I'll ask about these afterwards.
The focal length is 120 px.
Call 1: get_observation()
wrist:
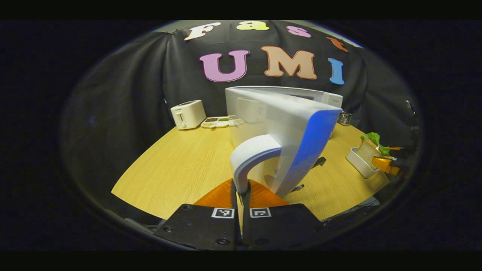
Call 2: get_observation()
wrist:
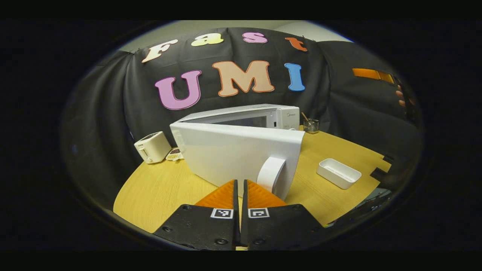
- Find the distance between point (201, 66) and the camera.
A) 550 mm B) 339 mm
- A) 550 mm
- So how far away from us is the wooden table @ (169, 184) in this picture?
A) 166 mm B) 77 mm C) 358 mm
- C) 358 mm
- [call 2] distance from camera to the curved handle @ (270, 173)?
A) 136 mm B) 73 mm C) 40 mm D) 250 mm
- A) 136 mm
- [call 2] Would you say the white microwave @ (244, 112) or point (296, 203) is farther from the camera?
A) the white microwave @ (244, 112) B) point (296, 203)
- A) the white microwave @ (244, 112)
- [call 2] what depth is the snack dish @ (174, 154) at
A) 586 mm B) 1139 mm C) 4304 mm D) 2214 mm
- A) 586 mm
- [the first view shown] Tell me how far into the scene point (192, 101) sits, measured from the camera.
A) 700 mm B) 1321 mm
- A) 700 mm
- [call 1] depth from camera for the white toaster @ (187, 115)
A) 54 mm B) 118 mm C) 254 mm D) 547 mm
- D) 547 mm
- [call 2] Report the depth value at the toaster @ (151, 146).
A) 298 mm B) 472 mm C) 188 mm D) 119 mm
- B) 472 mm
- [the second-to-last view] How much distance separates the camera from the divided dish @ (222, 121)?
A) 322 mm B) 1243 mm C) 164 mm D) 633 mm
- D) 633 mm
